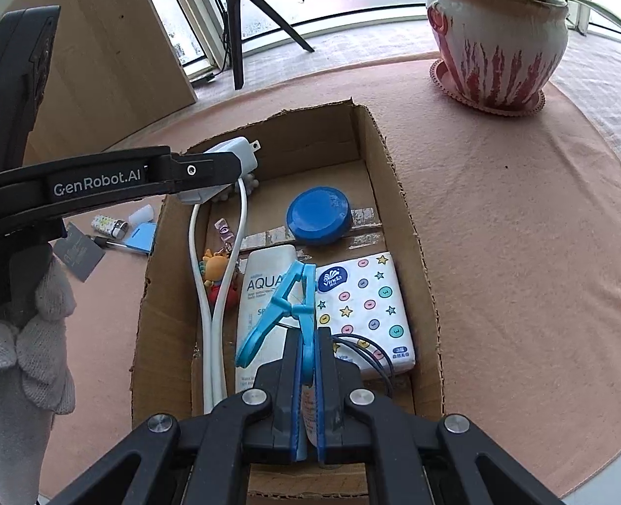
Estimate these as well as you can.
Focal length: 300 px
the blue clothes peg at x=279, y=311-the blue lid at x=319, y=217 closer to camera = the blue clothes peg
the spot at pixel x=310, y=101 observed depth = 349 mm
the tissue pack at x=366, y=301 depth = 174 mm
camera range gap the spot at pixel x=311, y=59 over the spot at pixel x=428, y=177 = 175 mm
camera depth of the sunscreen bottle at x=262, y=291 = 194 mm
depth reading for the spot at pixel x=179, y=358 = 199 mm
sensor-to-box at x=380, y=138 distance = 196 mm
